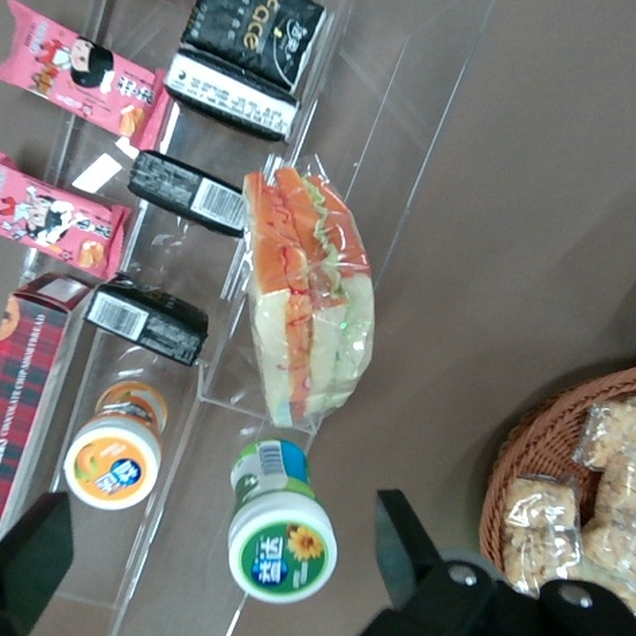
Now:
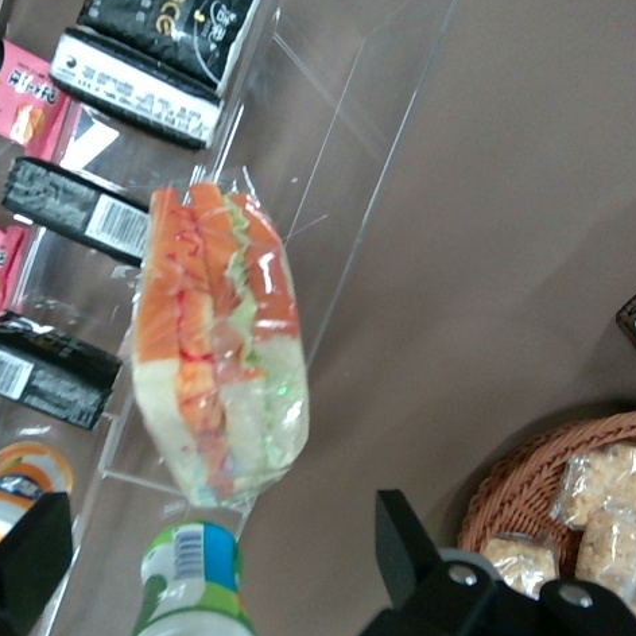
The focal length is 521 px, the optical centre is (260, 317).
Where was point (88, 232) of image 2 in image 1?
[192, 208]
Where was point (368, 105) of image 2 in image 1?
[411, 95]
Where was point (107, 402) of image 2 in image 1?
[204, 343]
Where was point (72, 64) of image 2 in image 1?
[182, 76]
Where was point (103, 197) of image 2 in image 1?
[204, 180]
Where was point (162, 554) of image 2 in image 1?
[249, 461]
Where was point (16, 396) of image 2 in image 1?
[135, 338]
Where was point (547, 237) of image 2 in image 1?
[573, 210]
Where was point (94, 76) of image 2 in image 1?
[199, 85]
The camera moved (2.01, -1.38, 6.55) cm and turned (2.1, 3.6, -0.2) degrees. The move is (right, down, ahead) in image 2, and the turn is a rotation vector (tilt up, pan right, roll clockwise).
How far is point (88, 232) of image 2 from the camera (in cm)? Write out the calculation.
Same point in image 1: (192, 208)
Lens distortion: small
Without the rotation = (192, 208) rotated by (-2.1, -3.6, 0.2) degrees = (159, 226)
Parallax in x = 159 − 88 = 71 px
Pixels from centre = 159 − 260 = -101 px
Depth = (focal length × move right − pixels from centre × move ahead) / parallax = (521 × 2.01 − (-101) × 6.55) / 71 = (1047.21 − (-661.55)) / 71 = 1708.76 / 71 = 24.1 cm
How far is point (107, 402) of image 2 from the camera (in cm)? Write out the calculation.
Same point in image 1: (204, 343)
Lens distortion: small
Without the rotation = (204, 343) rotated by (-2.1, -3.6, 0.2) degrees = (170, 362)
Parallax in x = 170 − 107 = 63 px
Pixels from centre = 170 − 260 = -90 px
Depth = (focal length × move right − pixels from centre × move ahead) / parallax = (521 × 2.01 − (-90) × 6.55) / 63 = (1047.21 − (-589.5)) / 63 = 1636.71 / 63 = 26.0 cm
